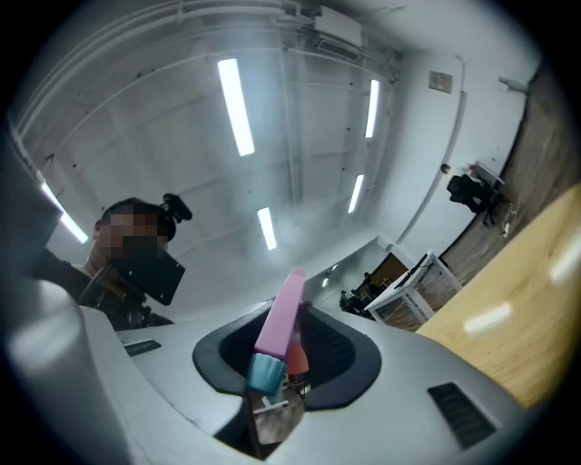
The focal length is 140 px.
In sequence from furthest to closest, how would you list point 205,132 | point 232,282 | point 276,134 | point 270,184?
1. point 232,282
2. point 270,184
3. point 276,134
4. point 205,132

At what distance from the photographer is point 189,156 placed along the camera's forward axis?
225.0cm

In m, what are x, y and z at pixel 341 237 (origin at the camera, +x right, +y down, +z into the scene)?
(2.273, 0.215, 5.814)

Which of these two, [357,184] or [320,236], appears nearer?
[357,184]

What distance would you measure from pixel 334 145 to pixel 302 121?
51.98 inches

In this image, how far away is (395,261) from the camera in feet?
17.461

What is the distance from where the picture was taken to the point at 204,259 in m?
4.040

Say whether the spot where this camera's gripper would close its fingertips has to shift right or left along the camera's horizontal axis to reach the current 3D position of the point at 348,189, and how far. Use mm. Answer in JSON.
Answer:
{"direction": "right", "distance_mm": 2158}

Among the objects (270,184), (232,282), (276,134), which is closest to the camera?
(276,134)

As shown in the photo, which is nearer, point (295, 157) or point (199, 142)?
point (199, 142)

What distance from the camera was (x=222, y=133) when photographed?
2299mm

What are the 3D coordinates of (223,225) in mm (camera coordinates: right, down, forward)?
(-1904, -199, 3715)

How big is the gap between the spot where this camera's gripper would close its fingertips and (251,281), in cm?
512.7

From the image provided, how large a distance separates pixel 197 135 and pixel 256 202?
2.173 m

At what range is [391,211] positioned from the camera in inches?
186.81

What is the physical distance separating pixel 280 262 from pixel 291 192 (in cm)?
268.9

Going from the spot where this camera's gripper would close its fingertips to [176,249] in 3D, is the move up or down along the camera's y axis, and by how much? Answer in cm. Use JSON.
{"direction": "down", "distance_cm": 43.4}

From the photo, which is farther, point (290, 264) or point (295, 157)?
point (290, 264)

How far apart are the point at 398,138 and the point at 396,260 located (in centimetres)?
493.3

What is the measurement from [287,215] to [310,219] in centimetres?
93.8

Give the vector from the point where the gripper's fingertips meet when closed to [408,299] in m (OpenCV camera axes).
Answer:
(1.888, 1.003, 1.534)

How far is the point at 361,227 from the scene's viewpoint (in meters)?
6.064

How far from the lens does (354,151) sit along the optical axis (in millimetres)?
3711

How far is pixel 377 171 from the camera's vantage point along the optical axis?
4.434 meters

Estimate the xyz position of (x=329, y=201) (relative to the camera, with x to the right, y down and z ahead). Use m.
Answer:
(1.427, -1.152, 4.848)

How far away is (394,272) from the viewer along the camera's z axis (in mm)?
5462

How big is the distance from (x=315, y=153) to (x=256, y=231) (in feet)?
9.687
